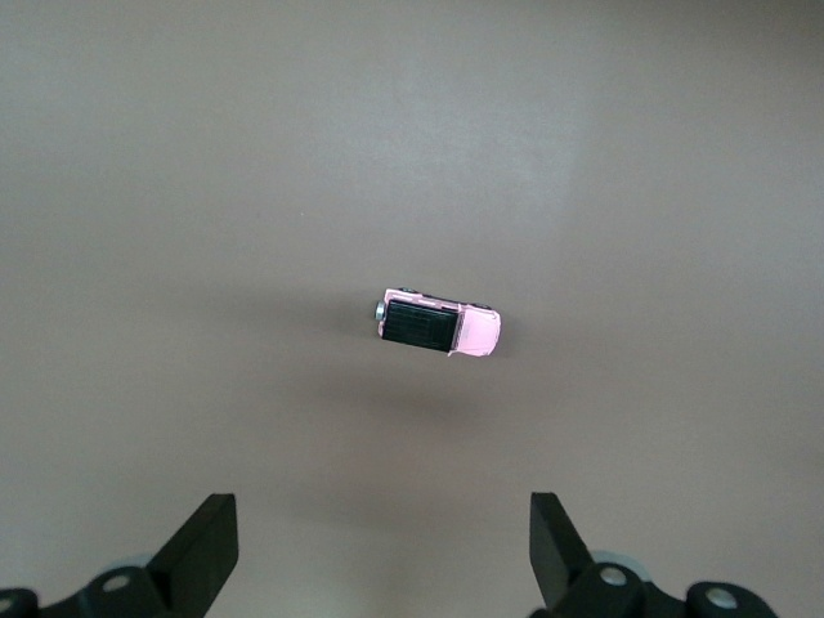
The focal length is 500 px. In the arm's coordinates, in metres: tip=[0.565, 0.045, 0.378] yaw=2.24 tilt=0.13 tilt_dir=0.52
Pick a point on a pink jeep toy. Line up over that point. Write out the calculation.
Pink jeep toy: pixel (413, 318)
Going straight down, the gripper lands at: (411, 303)
Offset right in the image ~ 0.001 m
Offset up in the image ~ -0.015 m
Image right, in the arm's axes = (cos(yaw), sin(yaw)) = (cos(2.24), sin(2.24)) = (-0.620, 0.784)
Image up, in the arm's axes = (-sin(yaw), cos(yaw)) = (-0.784, -0.620)
Move = offset right * image right + offset up * image up = 0.001 * (-0.620, 0.784) + (-0.015) * (-0.784, -0.620) = (0.011, 0.010) m
New position = tip + move = (0.565, 0.045) + (0.011, 0.010) = (0.576, 0.055) m
Length of the move = sqrt(0.011**2 + 0.010**2) = 0.015 m
Lined up before the move (within 0.02 m)? 0.015 < 0.02, so yes
